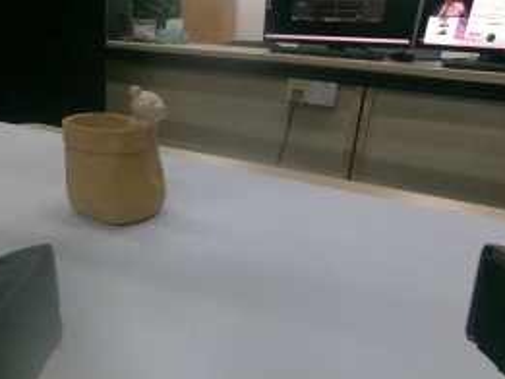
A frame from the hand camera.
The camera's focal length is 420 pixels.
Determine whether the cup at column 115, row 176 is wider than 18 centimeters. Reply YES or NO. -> NO.
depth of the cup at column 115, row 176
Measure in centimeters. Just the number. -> 32.7
